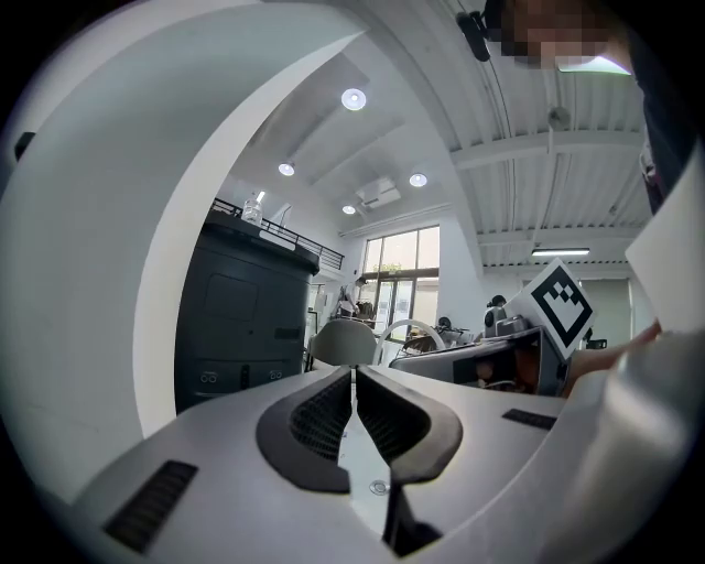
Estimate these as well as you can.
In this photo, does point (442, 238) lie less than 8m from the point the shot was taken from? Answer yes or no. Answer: Yes.
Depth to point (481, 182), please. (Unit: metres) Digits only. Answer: 1.58
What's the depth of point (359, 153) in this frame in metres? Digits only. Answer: 4.00
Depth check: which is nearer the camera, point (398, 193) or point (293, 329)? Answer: point (293, 329)
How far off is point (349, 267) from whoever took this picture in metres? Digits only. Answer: 7.14
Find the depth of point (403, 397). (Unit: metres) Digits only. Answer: 0.07
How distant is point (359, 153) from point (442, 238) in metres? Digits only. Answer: 3.52
